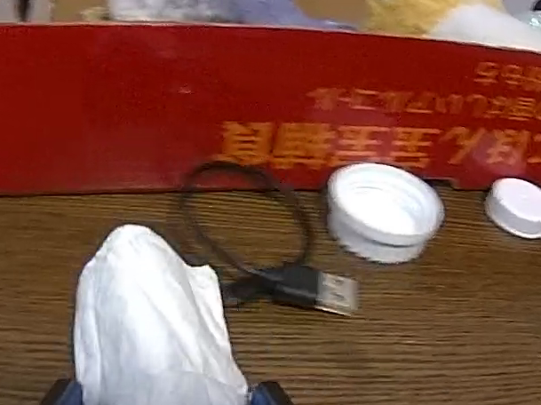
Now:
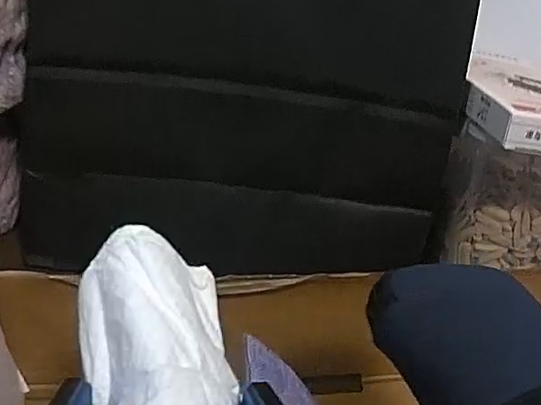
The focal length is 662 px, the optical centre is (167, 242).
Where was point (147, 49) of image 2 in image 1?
out of view
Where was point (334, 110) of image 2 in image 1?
out of view
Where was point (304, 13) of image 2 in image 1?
out of view
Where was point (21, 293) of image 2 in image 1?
out of view
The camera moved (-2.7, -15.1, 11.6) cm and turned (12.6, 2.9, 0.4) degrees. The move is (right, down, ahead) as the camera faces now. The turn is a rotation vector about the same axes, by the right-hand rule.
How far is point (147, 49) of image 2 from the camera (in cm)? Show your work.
In image 1: out of view, so can't triangulate
Depth by eye ≈ 36.2 cm
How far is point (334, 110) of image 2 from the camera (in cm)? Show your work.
In image 1: out of view, so can't triangulate
Depth by eye ≈ 36.8 cm
